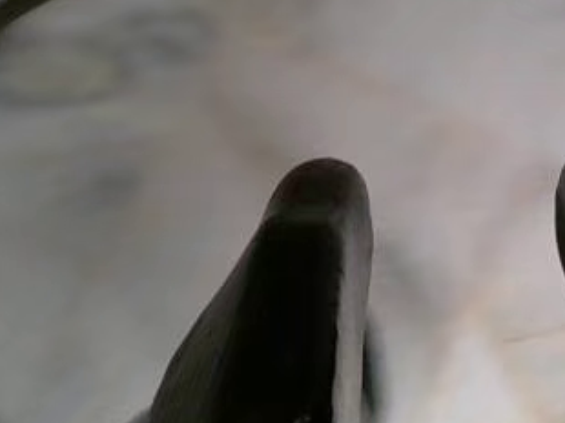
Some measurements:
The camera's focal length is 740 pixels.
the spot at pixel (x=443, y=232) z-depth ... 65 cm
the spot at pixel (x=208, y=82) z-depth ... 74 cm
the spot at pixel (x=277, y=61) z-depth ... 73 cm
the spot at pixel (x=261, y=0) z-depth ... 74 cm
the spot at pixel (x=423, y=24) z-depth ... 71 cm
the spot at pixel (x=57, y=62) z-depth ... 78 cm
